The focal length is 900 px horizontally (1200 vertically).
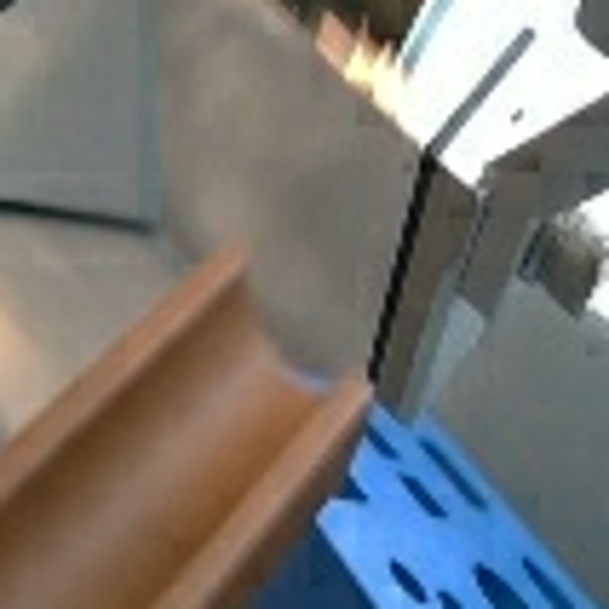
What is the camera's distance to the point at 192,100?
0.664 meters

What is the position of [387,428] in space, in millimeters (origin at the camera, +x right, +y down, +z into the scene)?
(42, 49, 486)

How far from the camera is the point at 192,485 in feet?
0.656

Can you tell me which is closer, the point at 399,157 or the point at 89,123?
the point at 89,123

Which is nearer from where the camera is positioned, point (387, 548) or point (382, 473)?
point (387, 548)

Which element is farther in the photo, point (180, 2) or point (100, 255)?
point (180, 2)

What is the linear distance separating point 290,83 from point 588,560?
305 mm

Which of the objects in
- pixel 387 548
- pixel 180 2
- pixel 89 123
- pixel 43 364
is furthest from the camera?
pixel 180 2

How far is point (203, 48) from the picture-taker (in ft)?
2.182

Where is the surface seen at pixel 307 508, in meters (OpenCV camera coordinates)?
(0.000, 0.034, 0.202)

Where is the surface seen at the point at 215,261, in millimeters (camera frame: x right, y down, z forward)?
(-22, -8, 218)

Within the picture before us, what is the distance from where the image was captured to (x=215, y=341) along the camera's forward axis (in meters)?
0.217

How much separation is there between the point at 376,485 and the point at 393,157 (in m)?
0.256

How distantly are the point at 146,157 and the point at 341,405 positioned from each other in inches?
18.43

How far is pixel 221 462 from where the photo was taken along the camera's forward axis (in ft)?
0.671

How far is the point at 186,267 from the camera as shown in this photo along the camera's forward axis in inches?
25.17

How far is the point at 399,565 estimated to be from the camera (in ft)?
1.190

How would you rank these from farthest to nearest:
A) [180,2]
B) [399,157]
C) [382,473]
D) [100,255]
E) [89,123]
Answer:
[180,2], [399,157], [89,123], [100,255], [382,473]

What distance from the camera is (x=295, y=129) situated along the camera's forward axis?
643 millimetres

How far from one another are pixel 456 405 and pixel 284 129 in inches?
7.30

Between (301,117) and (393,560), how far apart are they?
33.3 cm

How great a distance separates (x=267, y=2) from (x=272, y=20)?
0.012m

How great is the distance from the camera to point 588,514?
0.579m
